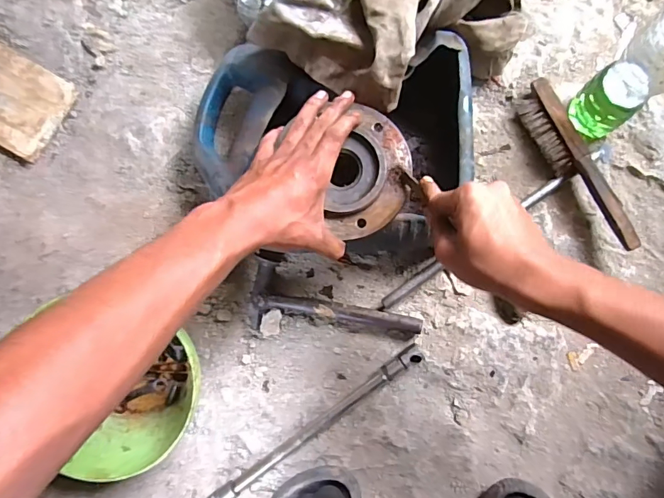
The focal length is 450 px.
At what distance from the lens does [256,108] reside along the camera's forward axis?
514 millimetres

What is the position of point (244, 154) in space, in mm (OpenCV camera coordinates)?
(-88, -98, 503)

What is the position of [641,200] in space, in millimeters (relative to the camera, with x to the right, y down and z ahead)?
(397, -63, 523)

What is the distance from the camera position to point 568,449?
495 millimetres

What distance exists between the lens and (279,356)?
55.0 centimetres

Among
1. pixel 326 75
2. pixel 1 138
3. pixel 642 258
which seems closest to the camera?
pixel 326 75

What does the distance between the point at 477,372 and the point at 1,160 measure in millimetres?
605

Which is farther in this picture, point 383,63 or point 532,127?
point 532,127

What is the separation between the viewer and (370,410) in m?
0.52

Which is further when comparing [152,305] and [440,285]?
[440,285]

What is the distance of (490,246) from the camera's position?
32.1 centimetres

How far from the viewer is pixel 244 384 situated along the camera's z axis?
1.795ft

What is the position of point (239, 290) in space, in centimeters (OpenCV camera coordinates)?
(-10.9, 5.4, 57.6)

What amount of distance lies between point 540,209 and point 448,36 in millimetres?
230

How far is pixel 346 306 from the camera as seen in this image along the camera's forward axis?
530 mm

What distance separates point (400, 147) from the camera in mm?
448

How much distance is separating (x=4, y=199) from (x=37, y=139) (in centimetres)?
8.1

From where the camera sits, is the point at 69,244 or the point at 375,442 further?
the point at 69,244

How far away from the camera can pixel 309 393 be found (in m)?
0.53

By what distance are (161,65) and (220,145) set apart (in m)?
0.12

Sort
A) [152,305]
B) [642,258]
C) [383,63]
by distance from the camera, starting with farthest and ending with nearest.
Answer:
[642,258], [383,63], [152,305]

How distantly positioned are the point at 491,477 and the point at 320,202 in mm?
384

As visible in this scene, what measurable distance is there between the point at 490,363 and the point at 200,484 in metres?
0.37
